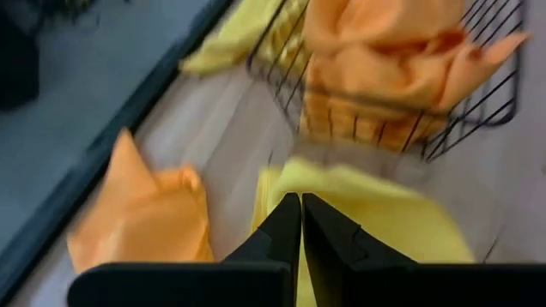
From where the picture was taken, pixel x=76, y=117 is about 1.71 m away.
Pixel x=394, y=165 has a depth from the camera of 0.32 m.
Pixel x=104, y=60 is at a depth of 1.93 m.
